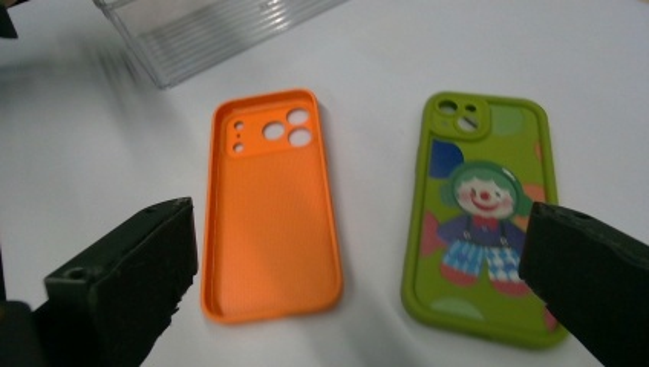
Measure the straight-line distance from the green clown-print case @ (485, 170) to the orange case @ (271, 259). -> 13.4 centimeters
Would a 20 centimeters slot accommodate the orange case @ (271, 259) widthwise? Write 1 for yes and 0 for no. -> 1
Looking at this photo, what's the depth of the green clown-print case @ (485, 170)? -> 19.3 centimeters
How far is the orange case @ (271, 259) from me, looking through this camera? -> 18.9 centimeters
